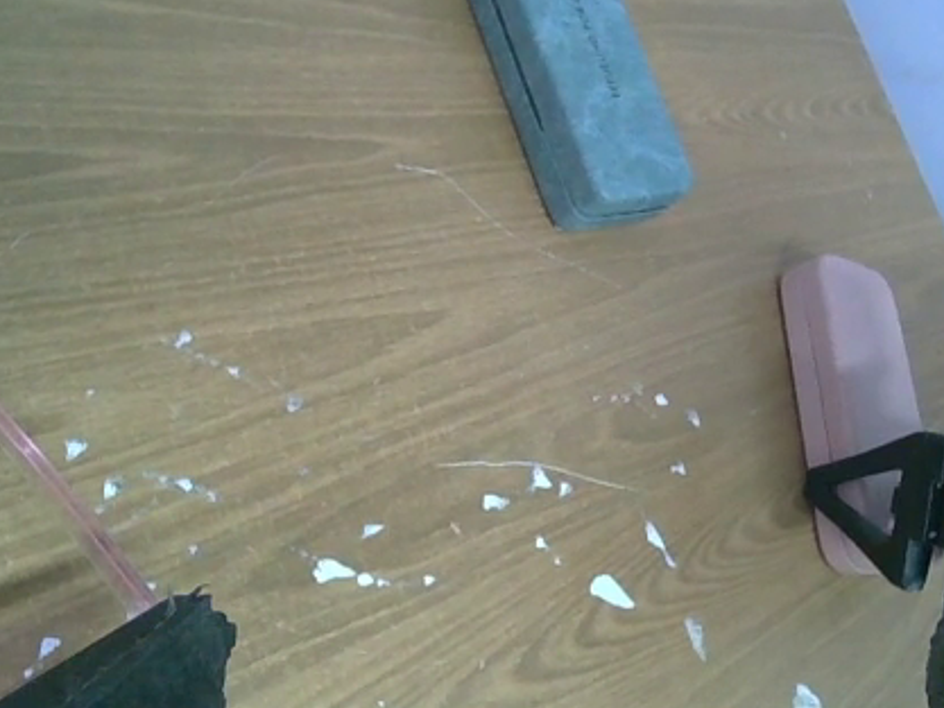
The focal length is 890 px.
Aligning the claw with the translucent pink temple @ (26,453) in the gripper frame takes 14.7 centimetres left and 6.0 centimetres down.
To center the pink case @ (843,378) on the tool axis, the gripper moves 13.4 centimetres right and 14.0 centimetres down.
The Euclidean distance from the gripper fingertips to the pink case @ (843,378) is 37.2 centimetres.
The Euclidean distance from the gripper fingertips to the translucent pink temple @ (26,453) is 20.4 centimetres.
